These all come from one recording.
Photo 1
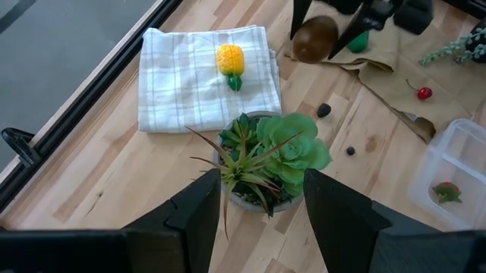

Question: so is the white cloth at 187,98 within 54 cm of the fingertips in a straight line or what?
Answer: Yes

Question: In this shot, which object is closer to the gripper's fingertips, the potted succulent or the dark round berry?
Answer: potted succulent

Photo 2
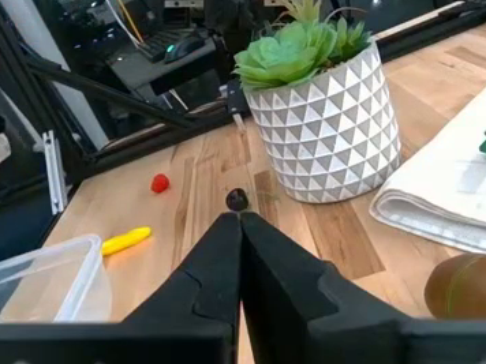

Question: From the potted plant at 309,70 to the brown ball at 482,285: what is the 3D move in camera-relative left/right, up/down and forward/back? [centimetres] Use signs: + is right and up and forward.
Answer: (+5.3, -14.0, -15.2)

